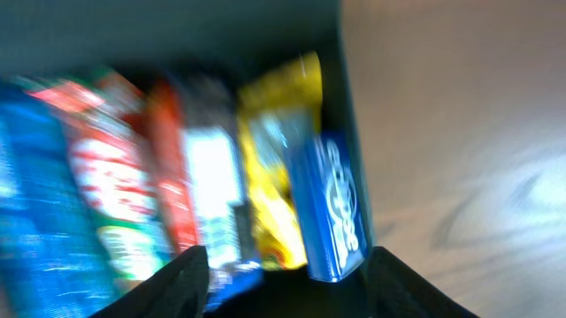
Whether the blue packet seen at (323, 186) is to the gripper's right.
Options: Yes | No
Yes
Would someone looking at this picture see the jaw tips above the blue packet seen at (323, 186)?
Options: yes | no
no
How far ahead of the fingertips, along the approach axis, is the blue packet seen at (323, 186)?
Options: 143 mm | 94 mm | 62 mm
62 mm
